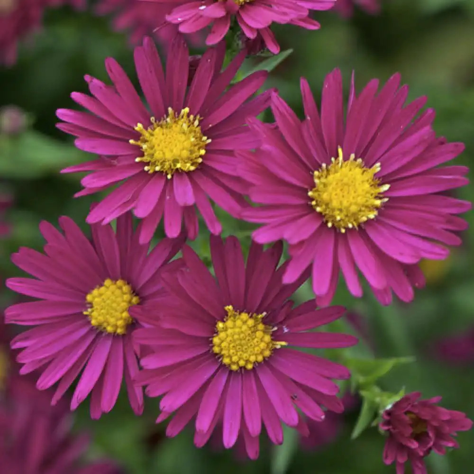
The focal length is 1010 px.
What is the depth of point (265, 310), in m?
0.15
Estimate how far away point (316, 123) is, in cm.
14.8
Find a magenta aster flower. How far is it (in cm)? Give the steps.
Position in the image: (238, 348)
Endpoints: (164, 278), (319, 420)
Size in pixels = √((319 - 164)² + (420 - 278)²) = 210 px
Physical size ≈ 3.0 cm
Distance from the camera = focal length × physical size / size in pixels = 1010 × 3.0 / 210 = 14.4 cm
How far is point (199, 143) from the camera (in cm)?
15.4
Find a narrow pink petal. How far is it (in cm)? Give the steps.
Position in the image: (232, 410)
Endpoints: (229, 448), (237, 371)
Size in pixels = √((237 - 229)² + (448 - 371)²) = 77 px
Physical size ≈ 1.1 cm
Distance from the camera = focal length × physical size / size in pixels = 1010 × 1.1 / 77 = 14.4 cm
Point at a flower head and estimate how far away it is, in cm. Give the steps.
Position in the image: (356, 189)
Endpoints: (251, 121), (445, 257)
Size in pixels = √((445 - 251)² + (257 - 121)²) = 237 px
Physical size ≈ 3.4 cm
Distance from the camera = focal length × physical size / size in pixels = 1010 × 3.4 / 237 = 14.5 cm
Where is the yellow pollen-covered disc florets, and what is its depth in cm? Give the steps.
Position in the image: (347, 192)
Endpoints: (312, 205), (379, 180)
Size in pixels = √((379 - 312)² + (205 - 180)²) = 72 px
Physical size ≈ 1.1 cm
Distance from the camera = focal length × physical size / size in pixels = 1010 × 1.1 / 72 = 15.4 cm
